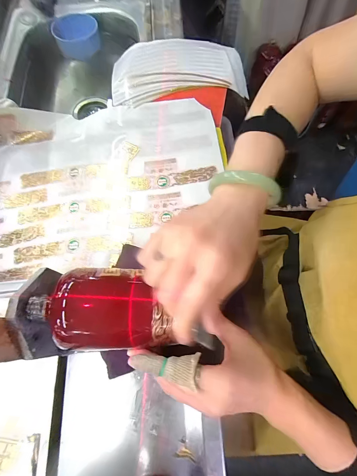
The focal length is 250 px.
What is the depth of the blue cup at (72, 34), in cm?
61.9
